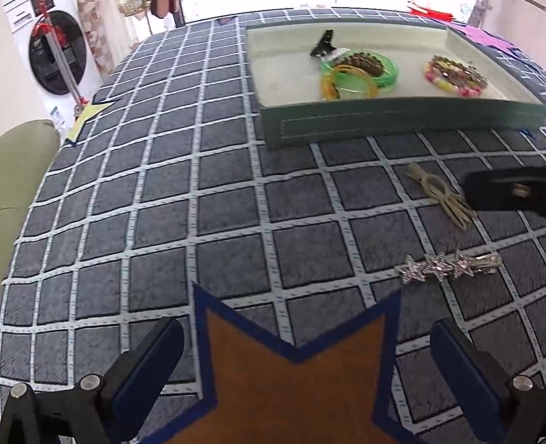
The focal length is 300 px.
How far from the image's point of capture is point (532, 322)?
0.11 meters

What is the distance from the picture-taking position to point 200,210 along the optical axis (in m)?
0.18

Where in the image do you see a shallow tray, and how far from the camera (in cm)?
(404, 125), 19.8 cm

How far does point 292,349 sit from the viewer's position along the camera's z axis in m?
0.12

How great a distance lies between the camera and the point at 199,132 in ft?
0.74

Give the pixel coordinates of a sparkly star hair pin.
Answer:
[447, 265]

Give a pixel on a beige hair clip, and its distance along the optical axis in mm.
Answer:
[440,195], 162 mm

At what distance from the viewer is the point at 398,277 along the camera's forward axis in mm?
139

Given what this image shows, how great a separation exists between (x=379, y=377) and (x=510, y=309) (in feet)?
0.28

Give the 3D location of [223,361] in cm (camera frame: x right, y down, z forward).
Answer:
(-2.4, 6.3, 12.4)

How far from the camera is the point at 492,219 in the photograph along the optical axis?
152mm

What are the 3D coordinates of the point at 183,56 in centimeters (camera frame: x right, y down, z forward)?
(-12.6, -22.3, 34.5)

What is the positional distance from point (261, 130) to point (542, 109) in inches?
10.66

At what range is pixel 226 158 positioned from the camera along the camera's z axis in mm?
204

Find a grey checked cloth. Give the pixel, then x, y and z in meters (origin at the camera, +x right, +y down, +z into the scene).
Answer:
(160,204), at (-0.075, -0.012, 0.186)

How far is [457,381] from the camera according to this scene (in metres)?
0.07

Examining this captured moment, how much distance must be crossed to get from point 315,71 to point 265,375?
0.878ft

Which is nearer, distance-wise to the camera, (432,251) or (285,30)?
(432,251)

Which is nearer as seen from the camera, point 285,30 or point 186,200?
point 186,200

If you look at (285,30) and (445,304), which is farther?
(285,30)

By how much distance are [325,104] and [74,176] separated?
220 mm
